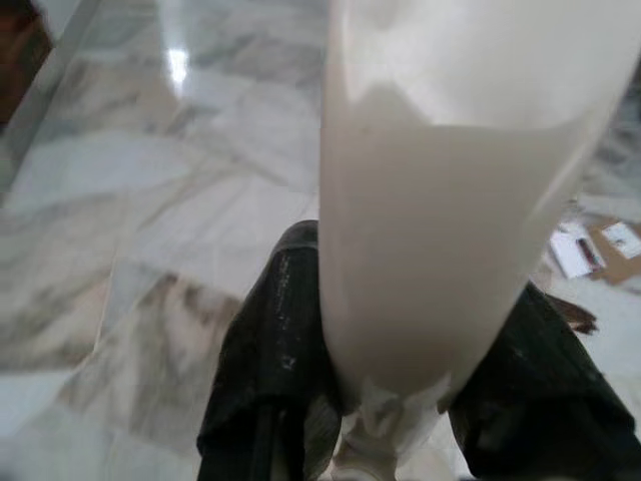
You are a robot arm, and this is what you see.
farther from camera (the surface at (602,335) vs the surface at (419,149)) = The surface at (602,335)
spatial distance the surface at (419,149) to the surface at (602,335) = 105 cm
farther from camera (the pale dustpan handle seen at (441,199) vs the surface at (91,257)) = The surface at (91,257)
